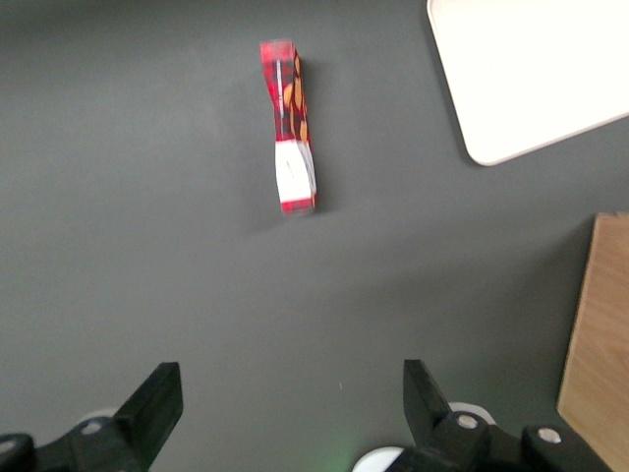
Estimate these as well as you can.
[request] Could you estimate how far the point at (325,40) is from the camera? Round it. Answer in a sentence.
[reply] The z-distance from the camera to the point at (325,40) is 55cm.
[request] Quick one: depth of the point at (231,422)? Round it. Answer in a sentence.
[reply] The camera's distance to the point at (231,422) comes out to 69cm.
[request] How far off is the point at (501,25) from whoever took this picture? Round it. Answer in a sentence.
[reply] The distance from the camera to the point at (501,25) is 53cm.
